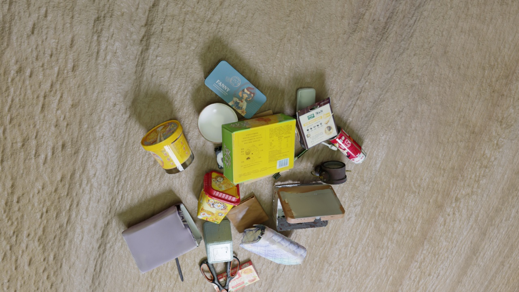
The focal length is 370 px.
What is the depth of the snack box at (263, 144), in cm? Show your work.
Opposite edges: (222, 148), (295, 148)
True size ≈ 20.6 cm
Apparent size = 295 − 222 = 73 px
Depth = focal length × true size / apparent size = 370 × 20.6 / 73 = 104.4 cm
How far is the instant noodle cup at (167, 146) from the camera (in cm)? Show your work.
Opposite edges: (155, 126), (182, 170)
True size ≈ 14.5 cm
Apparent size = √((182 − 155)² + (170 − 126)²) = 52 px
Depth = focal length × true size / apparent size = 370 × 14.5 / 52 = 103.2 cm
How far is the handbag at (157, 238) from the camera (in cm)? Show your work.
Opposite edges: (131, 254), (194, 222)
True size ≈ 21.5 cm
Apparent size = √((194 − 131)² + (254 − 222)²) = 71 px
Depth = focal length × true size / apparent size = 370 × 21.5 / 71 = 112.0 cm
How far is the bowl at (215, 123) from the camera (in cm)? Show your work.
Opposite edges: (228, 105), (204, 138)
True size ≈ 11.4 cm
Apparent size = √((228 − 204)² + (138 − 105)²) = 41 px
Depth = focal length × true size / apparent size = 370 × 11.4 / 41 = 102.9 cm
